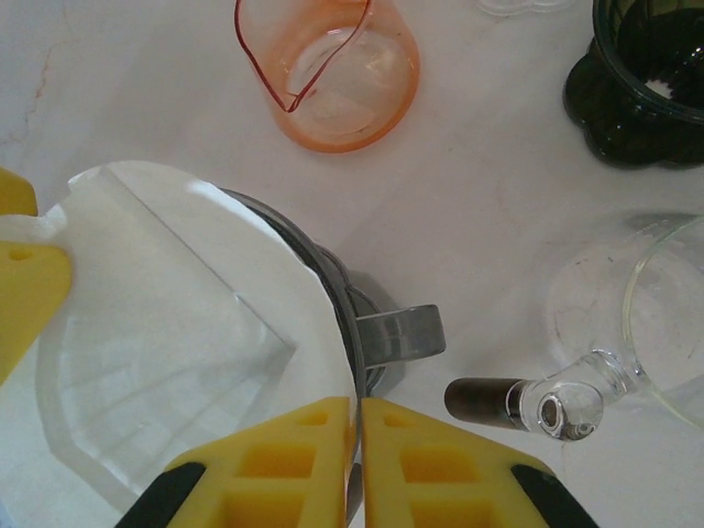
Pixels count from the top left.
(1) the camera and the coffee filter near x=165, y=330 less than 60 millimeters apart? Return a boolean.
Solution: false
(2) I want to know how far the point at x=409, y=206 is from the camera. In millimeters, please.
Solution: 278 millimeters
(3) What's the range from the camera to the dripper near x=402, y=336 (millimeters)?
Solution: 116 millimeters
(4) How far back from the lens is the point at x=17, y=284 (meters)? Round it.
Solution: 0.10 meters
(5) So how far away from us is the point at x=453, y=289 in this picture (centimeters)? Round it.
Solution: 27 centimeters
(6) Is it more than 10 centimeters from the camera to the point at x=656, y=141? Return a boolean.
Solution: true
